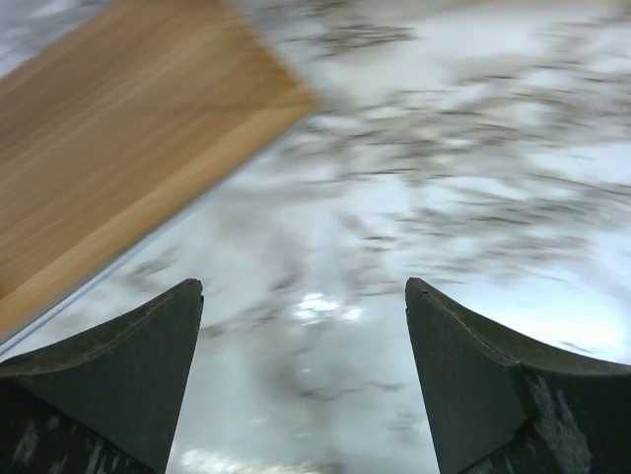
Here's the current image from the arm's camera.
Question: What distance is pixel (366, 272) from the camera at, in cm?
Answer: Estimated at 21.2 centimeters.

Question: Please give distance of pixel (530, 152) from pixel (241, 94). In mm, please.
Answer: 178 millimeters

